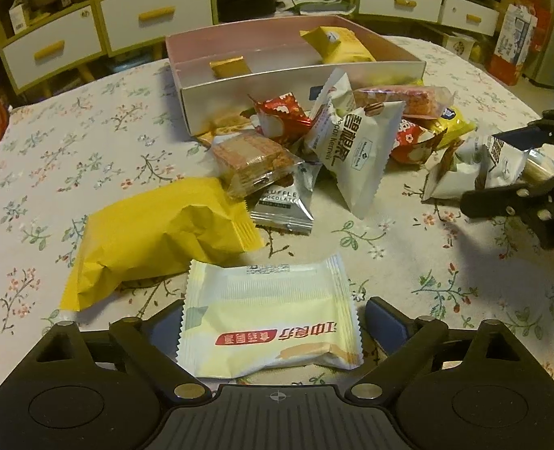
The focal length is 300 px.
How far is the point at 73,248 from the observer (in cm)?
18.3

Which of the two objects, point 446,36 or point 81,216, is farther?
point 446,36

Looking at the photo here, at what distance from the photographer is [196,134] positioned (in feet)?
0.81

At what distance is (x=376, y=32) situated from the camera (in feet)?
3.75

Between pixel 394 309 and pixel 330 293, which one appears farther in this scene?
pixel 330 293

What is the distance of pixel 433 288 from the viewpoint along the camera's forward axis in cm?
15.8

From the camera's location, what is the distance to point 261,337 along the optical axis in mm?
133

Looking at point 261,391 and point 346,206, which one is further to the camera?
point 346,206

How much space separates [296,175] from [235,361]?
0.399 feet

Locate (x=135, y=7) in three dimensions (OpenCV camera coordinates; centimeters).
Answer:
(-46.0, -71.0, 71.5)

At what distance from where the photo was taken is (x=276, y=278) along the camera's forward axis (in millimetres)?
149

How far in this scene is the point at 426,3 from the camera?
0.96 metres

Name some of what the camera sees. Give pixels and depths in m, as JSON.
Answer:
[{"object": "silver truffle chocolate packet", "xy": [283, 205], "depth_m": 0.186}, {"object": "gold bar", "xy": [229, 66], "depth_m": 0.309}, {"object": "pink open box", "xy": [299, 76], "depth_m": 0.235}, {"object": "big yellow packet", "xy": [148, 242], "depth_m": 0.142}, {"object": "pale yellow-white packet", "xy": [270, 315], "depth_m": 0.139}]

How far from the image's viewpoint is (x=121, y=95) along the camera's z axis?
0.32 m

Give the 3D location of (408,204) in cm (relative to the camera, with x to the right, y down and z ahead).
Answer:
(9.2, -1.5, 19.6)

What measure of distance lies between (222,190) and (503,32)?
1.81m

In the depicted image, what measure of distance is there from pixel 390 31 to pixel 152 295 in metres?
1.58

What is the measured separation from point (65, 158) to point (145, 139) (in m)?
0.09
